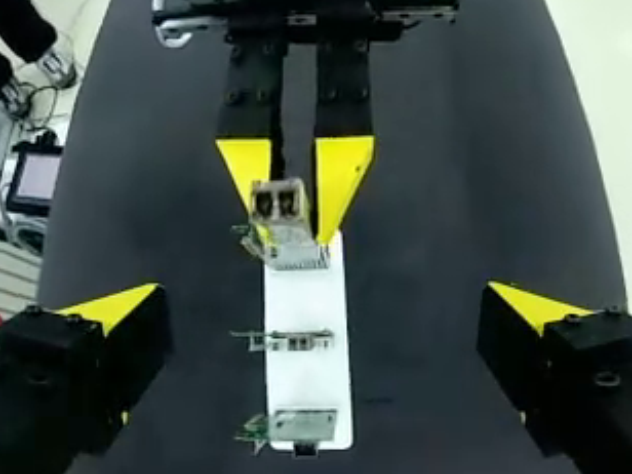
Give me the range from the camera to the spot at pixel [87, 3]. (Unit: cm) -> 157.8
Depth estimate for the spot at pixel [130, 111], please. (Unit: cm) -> 51.0
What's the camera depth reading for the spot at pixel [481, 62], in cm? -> 48.6
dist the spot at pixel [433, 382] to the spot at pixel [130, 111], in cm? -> 47.8
